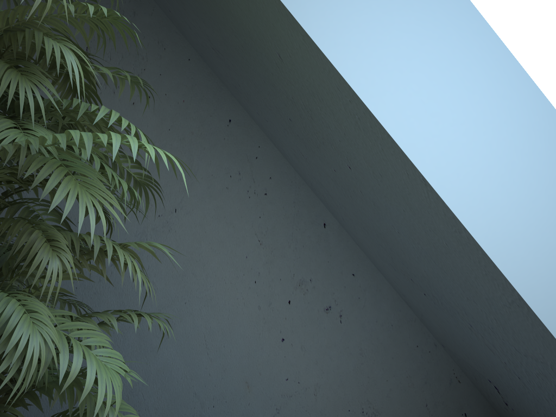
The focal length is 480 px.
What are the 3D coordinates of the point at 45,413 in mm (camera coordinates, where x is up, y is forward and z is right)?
(-845, 1985, -959)

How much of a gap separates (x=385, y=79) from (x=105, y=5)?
1530 millimetres

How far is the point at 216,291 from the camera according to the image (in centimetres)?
208

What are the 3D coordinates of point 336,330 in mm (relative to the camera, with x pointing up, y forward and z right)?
(-543, 2134, 261)

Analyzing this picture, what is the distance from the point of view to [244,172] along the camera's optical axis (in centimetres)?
210

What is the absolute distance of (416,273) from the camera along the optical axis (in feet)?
5.39

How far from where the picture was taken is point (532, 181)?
3.46ft

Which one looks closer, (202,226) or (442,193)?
(442,193)

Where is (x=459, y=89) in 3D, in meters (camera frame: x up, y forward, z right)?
(0.26, 1.04, 0.39)

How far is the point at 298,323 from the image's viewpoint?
2.11 m

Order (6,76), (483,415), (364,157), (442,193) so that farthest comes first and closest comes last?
(483,415) > (364,157) > (442,193) > (6,76)

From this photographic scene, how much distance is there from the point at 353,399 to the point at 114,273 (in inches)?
46.3

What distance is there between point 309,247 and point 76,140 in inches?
56.0

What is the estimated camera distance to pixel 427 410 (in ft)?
7.13

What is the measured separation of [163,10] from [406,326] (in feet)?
5.72

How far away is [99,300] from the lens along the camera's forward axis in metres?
2.02

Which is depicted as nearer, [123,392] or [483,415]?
[123,392]

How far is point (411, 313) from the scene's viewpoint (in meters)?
2.18

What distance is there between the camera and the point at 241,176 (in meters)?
2.10

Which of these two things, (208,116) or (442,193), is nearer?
(442,193)

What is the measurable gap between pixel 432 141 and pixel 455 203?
143mm

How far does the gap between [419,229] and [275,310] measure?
0.98 metres

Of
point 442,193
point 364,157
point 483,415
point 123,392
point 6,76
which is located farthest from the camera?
point 483,415
